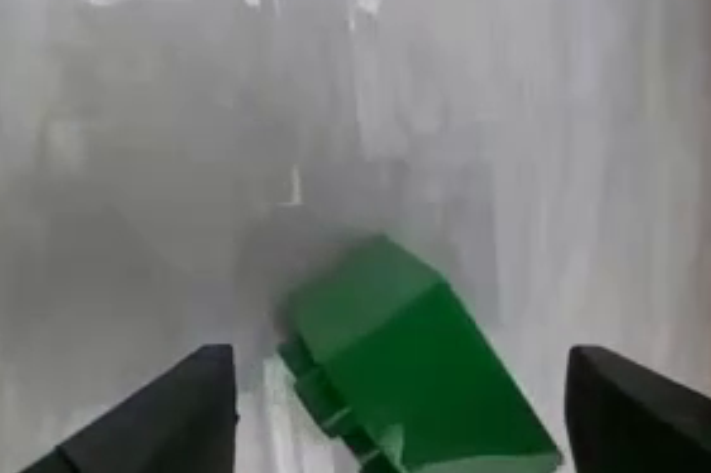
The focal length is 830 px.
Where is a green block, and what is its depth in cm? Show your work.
Pixel: (413, 388)
Edges: (341, 440), (485, 340)
Apparent size = sqrt((485 - 341)^2 + (440 - 340)^2) = 175 px
Real size ≈ 2.4 cm
Depth = focal length * real size / apparent size = 830 * 2.4 / 175 = 11.4 cm
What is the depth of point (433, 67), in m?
0.13
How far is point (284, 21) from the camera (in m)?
0.13
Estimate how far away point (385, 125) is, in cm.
13.4
